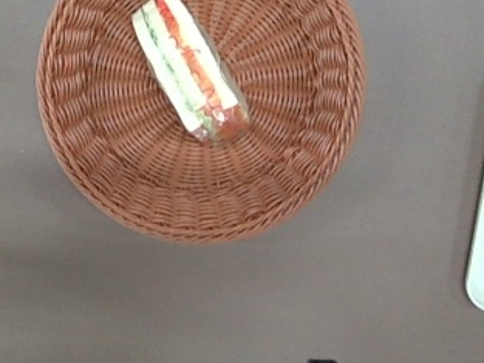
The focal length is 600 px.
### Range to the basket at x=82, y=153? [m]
approximately 0.571 m

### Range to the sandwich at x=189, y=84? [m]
approximately 0.481 m

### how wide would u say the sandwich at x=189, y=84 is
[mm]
approximately 52 mm

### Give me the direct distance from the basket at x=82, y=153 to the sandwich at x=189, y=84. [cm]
approximately 14.4 cm

